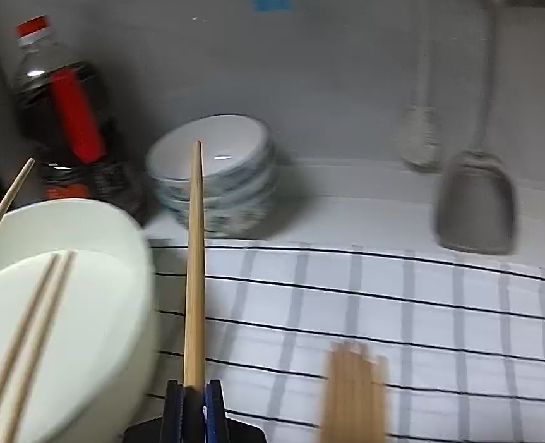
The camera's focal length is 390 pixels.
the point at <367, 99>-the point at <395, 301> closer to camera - the point at <395, 301>
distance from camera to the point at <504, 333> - 28.0 cm
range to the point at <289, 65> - 37.6 cm
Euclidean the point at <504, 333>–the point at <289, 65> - 31.4 cm
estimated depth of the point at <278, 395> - 25.5 cm
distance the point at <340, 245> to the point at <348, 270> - 2.6 cm
